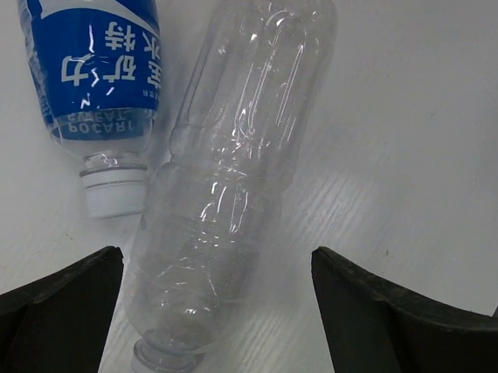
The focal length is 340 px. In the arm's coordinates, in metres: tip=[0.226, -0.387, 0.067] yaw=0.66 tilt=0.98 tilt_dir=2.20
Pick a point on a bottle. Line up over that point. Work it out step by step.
Bottle: at (93, 50)
Where the gripper would land: (217, 251)
Offset right in the picture ≈ -0.050 m
Offset up in the picture ≈ 0.083 m
Picture right, in the arm's axes = (cos(yaw), sin(yaw)) = (cos(0.66), sin(0.66)) = (0.790, 0.613)
Picture up, in the arm's axes = (-sin(yaw), cos(yaw)) = (-0.613, 0.790)
Move = offset right × picture right + offset up × picture up = -0.050 × (0.790, 0.613) + 0.083 × (-0.613, 0.790) = (-0.090, 0.035) m
Goal = tip + move = (0.226, -0.387) + (-0.090, 0.035) = (0.136, -0.352) m
Distance to move = √((-0.090)² + 0.035²) = 0.097 m
Lined up already (within 0.02 m)? 0.097 ≥ 0.02, so no
